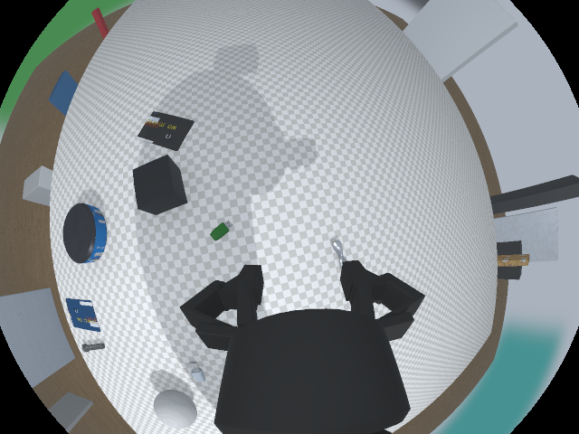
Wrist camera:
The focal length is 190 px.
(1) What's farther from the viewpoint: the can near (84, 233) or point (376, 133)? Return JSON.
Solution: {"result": "point (376, 133)"}
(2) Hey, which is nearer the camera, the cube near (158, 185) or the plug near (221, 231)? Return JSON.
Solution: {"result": "cube"}
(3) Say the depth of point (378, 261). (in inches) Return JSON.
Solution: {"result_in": 10.7}
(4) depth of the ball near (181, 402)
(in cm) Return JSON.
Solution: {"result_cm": 14.2}
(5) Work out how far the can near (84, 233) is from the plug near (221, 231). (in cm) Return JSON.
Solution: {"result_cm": 20.2}
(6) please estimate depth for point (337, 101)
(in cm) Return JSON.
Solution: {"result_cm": 29.6}
